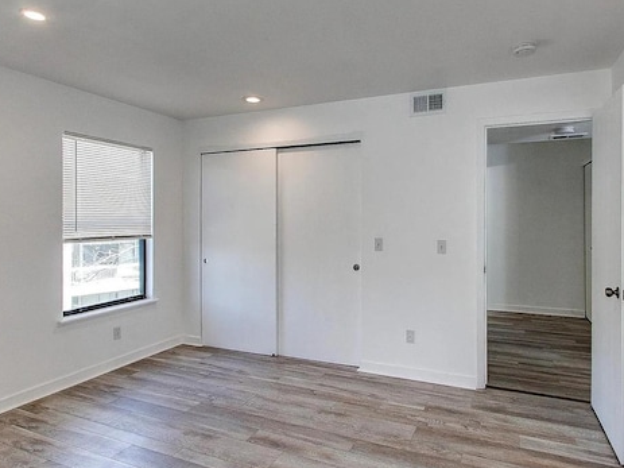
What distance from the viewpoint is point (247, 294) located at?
14.4 ft

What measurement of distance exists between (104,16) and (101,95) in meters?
1.68

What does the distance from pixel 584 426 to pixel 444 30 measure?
2691 millimetres

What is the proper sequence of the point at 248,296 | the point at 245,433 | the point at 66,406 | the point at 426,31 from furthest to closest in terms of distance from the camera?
the point at 248,296
the point at 66,406
the point at 245,433
the point at 426,31

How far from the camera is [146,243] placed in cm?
440

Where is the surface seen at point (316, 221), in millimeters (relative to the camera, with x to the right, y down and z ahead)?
(54, -126, 4052)

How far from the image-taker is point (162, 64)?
9.59 feet

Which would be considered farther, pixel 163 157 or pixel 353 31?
pixel 163 157

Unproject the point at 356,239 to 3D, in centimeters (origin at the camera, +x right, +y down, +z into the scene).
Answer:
(43, 5, 384)

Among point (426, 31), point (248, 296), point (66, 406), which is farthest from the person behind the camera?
point (248, 296)

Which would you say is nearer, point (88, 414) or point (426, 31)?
point (426, 31)

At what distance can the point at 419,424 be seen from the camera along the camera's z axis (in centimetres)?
274

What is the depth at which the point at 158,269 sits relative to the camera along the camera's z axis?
14.6 ft

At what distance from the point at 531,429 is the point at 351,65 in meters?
2.76

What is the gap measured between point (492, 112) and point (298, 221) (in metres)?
2.06

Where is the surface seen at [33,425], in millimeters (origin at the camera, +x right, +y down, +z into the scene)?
(-1856, 1279, 2947)

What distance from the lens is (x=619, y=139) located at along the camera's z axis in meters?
2.10

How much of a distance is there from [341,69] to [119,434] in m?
2.90

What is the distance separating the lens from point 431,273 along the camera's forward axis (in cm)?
342

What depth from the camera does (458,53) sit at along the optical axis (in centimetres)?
260

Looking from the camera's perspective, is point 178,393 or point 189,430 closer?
point 189,430

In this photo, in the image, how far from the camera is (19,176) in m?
3.24

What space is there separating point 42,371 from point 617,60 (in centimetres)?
484
